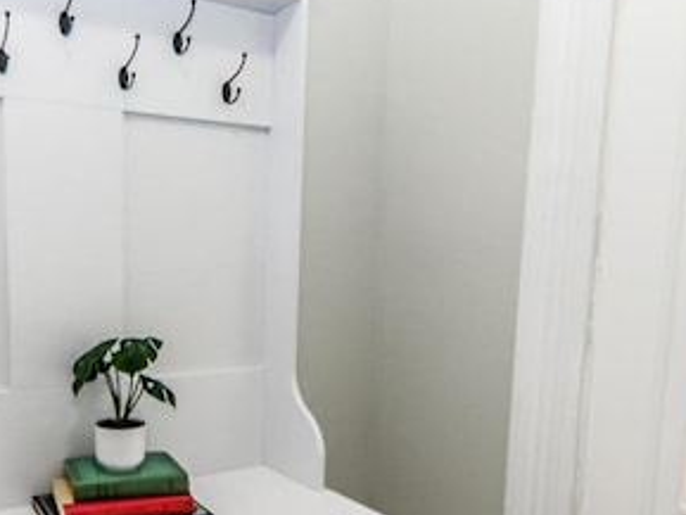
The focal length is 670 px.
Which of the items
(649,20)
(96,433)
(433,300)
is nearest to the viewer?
(96,433)

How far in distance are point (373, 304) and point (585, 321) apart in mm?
562

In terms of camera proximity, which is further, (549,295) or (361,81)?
(361,81)

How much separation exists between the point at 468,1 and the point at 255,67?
0.52m

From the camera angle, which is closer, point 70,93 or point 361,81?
point 70,93

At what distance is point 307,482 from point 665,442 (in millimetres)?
670

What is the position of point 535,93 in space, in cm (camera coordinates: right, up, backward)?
(37, 33, -158)

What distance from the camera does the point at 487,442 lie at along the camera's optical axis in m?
1.64

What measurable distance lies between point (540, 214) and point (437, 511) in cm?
76

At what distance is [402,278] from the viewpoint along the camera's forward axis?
5.99 ft

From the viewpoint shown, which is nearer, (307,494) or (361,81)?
(307,494)

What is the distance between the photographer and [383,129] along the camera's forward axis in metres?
1.88

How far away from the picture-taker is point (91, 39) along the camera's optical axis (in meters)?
1.28

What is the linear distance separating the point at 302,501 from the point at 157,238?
2.08 ft

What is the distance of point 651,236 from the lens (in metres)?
1.41

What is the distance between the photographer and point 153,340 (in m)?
1.24

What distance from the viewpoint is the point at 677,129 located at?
139 centimetres

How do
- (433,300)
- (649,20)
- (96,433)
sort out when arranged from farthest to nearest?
1. (433,300)
2. (649,20)
3. (96,433)

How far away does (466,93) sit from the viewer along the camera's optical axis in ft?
5.63

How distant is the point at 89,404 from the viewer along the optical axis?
49.8 inches

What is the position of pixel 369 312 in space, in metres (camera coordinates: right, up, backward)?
(0.06, -0.15, -1.88)

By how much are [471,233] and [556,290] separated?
0.25 meters

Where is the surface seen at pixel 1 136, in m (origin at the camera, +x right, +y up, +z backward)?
(-0.63, 0.23, -1.16)
